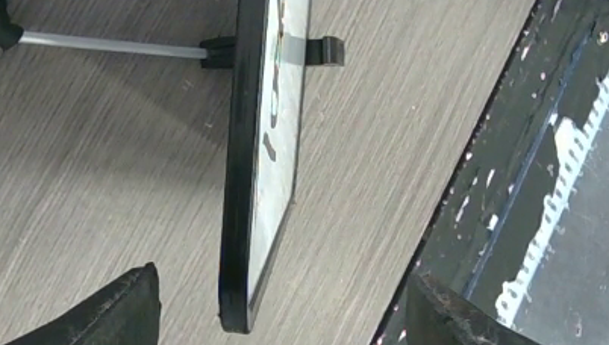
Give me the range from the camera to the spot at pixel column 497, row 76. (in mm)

I'd say 458 millimeters.

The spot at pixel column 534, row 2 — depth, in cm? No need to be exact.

Depth: 47 centimeters.

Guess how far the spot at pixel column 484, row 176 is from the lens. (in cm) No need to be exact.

Around 46 centimeters.

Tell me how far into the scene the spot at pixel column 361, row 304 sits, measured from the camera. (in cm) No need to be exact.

41 centimeters.

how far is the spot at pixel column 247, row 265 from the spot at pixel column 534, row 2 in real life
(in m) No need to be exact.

roughly 0.41 meters

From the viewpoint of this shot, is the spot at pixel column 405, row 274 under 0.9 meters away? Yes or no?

Yes.

